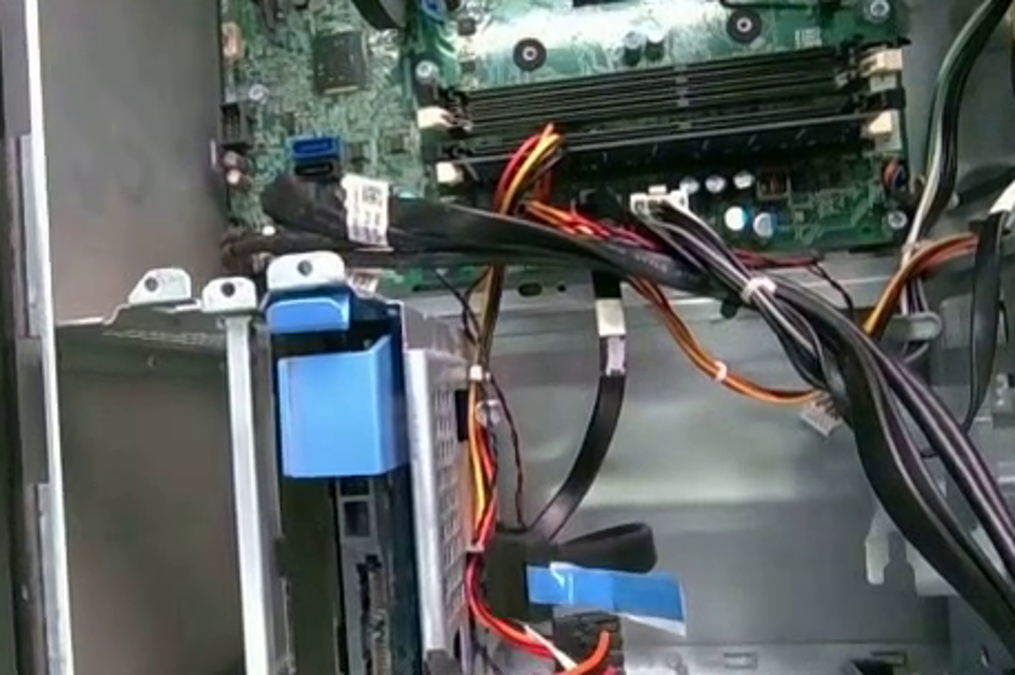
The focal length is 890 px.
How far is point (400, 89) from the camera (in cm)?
33.0
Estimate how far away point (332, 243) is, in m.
0.27
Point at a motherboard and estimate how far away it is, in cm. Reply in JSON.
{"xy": [680, 1], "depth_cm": 31.0}
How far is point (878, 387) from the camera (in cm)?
21.6
